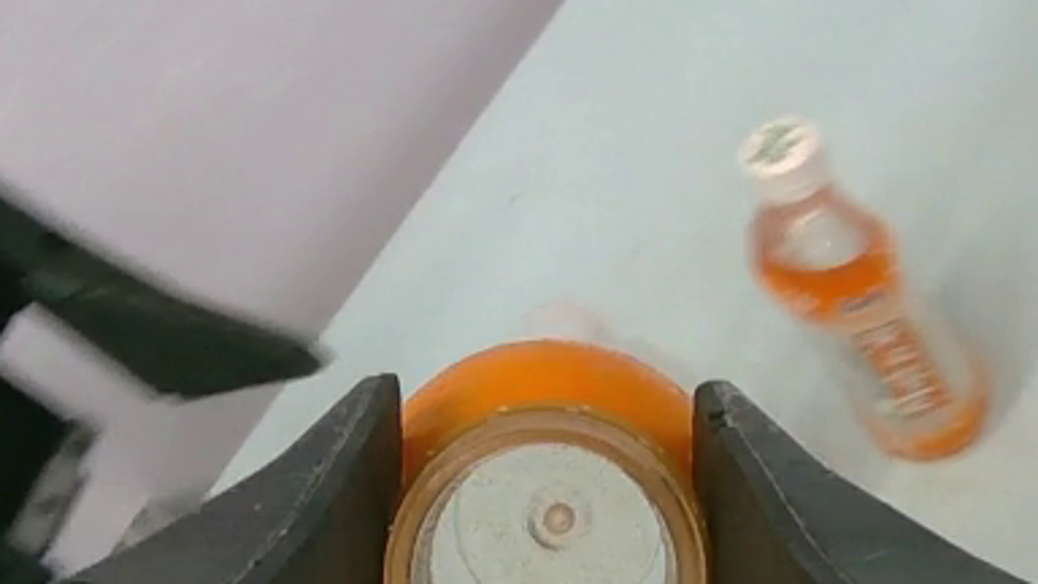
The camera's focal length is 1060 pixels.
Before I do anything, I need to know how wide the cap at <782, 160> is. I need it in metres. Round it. I'd say 0.03 metres.
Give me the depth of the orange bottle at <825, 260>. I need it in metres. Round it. 0.41 metres, roughly.
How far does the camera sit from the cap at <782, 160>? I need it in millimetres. It's roughly 390 millimetres from the lens.
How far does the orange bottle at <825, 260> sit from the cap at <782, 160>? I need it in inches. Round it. My estimate is 2 inches.
